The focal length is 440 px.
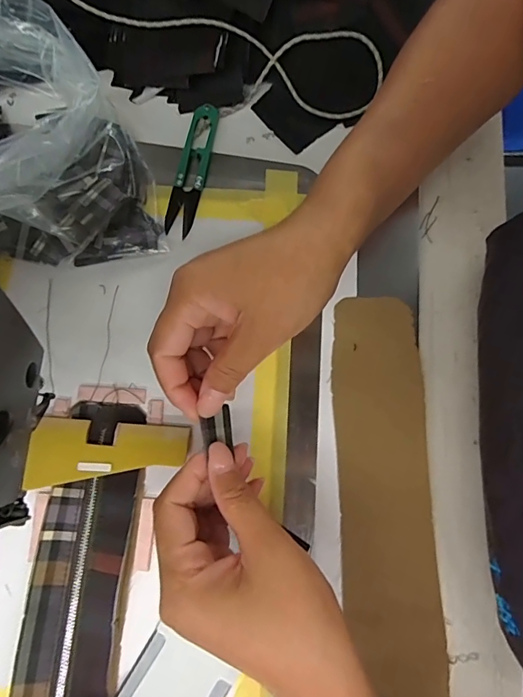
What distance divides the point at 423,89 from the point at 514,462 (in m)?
0.209

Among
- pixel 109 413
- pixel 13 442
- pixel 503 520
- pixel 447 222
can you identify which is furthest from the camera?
pixel 447 222

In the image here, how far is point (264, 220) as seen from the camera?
1.061 ft

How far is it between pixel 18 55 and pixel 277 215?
22.1cm

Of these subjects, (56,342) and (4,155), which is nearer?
(4,155)

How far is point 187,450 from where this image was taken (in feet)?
0.959

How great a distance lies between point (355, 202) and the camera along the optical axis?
0.739 feet

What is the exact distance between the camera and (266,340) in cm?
22.3

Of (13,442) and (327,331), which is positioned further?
(327,331)

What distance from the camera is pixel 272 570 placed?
20.2cm

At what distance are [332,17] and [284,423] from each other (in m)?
0.300

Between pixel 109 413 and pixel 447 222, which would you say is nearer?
pixel 109 413

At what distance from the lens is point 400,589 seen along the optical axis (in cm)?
27.4

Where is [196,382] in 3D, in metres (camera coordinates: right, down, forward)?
(-0.038, 0.020, 0.255)

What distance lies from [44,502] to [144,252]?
0.594 ft

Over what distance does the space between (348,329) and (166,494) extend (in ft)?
0.539

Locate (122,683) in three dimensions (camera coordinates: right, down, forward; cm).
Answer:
(-8.5, 20.3, 27.3)

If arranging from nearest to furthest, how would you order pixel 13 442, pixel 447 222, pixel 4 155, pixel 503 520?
pixel 13 442
pixel 503 520
pixel 4 155
pixel 447 222

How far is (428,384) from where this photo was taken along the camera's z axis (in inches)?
12.11

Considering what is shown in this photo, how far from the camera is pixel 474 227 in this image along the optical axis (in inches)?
13.10

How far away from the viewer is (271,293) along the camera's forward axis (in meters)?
0.219

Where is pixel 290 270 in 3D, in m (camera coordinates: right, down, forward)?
(0.014, -0.039, 0.218)

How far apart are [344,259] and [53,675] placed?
0.980 ft
